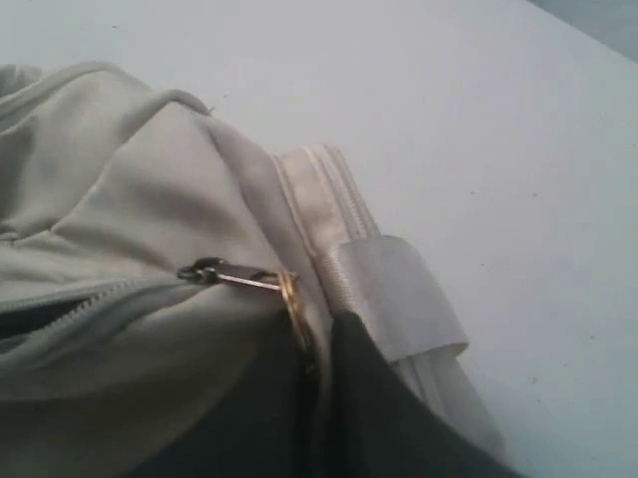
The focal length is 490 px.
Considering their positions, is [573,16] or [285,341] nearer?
[285,341]

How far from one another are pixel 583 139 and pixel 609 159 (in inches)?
0.87

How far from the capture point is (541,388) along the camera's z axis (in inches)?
10.95

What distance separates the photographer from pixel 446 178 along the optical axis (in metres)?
0.33

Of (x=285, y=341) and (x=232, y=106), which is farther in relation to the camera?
(x=232, y=106)

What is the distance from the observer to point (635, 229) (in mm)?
326

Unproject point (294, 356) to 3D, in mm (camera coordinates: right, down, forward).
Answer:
(-4, 26, 94)

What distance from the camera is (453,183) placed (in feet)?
1.09

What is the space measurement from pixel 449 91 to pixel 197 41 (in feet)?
0.63

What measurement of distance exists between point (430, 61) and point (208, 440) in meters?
0.36

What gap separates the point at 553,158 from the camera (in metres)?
0.35

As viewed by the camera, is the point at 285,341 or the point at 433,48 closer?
the point at 285,341

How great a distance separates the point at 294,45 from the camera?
14.84 inches

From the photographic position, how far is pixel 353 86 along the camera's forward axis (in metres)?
0.36

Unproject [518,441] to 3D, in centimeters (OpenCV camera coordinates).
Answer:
(10.7, 11.9, 26.4)

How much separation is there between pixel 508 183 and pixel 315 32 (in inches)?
7.30

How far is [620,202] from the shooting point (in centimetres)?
33.4
